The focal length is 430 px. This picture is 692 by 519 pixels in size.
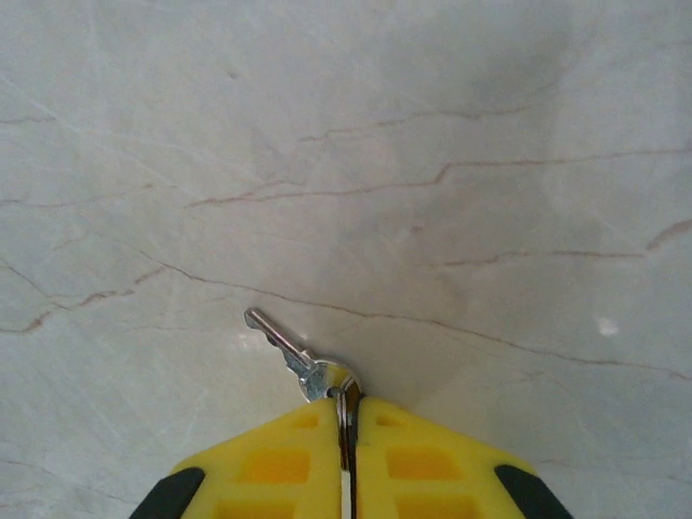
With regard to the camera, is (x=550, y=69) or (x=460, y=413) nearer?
(x=550, y=69)

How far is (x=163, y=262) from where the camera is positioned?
9.1cm

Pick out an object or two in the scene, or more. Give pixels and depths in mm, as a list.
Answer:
- key [284,346]: 91 mm
- table [454,130]: 68 mm

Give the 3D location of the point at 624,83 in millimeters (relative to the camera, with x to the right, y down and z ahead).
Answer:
(41, -25, 60)

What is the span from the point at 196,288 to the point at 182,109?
0.037 metres

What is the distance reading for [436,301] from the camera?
0.079 meters

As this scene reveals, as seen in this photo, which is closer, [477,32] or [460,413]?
[477,32]

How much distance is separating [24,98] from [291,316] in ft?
0.229

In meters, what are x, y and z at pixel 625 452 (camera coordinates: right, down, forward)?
(0.055, 0.037, 0.081)

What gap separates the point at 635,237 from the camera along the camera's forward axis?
0.221 ft

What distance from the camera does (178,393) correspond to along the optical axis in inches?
4.13

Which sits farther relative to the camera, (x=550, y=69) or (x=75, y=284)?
(x=75, y=284)

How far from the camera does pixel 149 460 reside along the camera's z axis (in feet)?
0.385

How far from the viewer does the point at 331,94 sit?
0.232ft

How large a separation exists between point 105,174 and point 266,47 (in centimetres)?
4.4

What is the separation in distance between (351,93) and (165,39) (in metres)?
0.035

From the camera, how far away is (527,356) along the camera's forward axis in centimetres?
7.9

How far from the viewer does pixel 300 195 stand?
78mm
